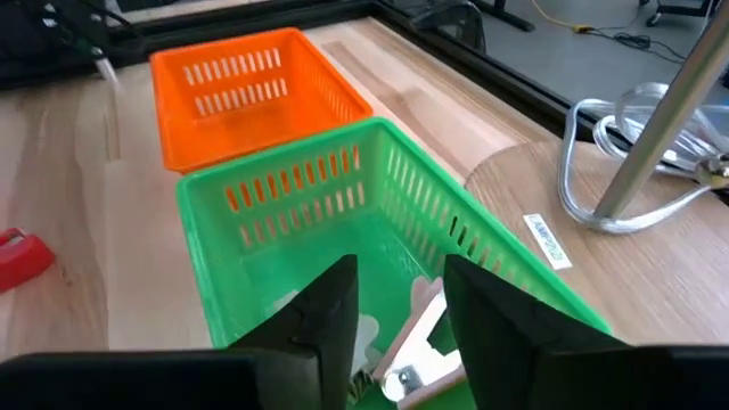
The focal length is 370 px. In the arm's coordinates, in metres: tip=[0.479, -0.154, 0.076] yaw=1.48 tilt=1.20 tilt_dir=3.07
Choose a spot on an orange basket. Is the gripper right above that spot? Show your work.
Orange basket: at (252, 91)
Where the gripper would land: (405, 360)
Error right in the picture ≈ -0.114 m
Error up in the picture ≈ 0.228 m
Picture right, in the arm's axes = (cos(yaw), sin(yaw)) = (cos(1.48), sin(1.48)) = (0.091, 0.996)
Picture up, in the arm's axes = (-sin(yaw), cos(yaw)) = (-0.996, 0.091)
Move = error right × picture right + error up × picture up = -0.114 × (0.091, 0.996) + 0.228 × (-0.996, 0.091) = (-0.237, -0.093) m
Target = tip + move = (0.479, -0.154) + (-0.237, -0.093) = (0.242, -0.247) m
Length of the move = √((-0.237)² + (-0.093)²) = 0.255 m
Lined up (within 0.02 m)? 0.255 ≥ 0.02, so no
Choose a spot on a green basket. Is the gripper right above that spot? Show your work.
Green basket: at (343, 193)
Where the gripper would land: (405, 360)
Error right in the picture ≈ -0.030 m
Error up in the picture ≈ 0.098 m
Picture right, in the arm's axes = (cos(yaw), sin(yaw)) = (cos(1.48), sin(1.48)) = (0.091, 0.996)
Picture up, in the arm's axes = (-sin(yaw), cos(yaw)) = (-0.996, 0.091)
Move = error right × picture right + error up × picture up = -0.030 × (0.091, 0.996) + 0.098 × (-0.996, 0.091) = (-0.100, -0.021) m
Target = tip + move = (0.479, -0.154) + (-0.100, -0.021) = (0.379, -0.175) m
Length of the move = √((-0.100)² + (-0.021)²) = 0.102 m
Lined up (within 0.02 m)? 0.102 ≥ 0.02, so no
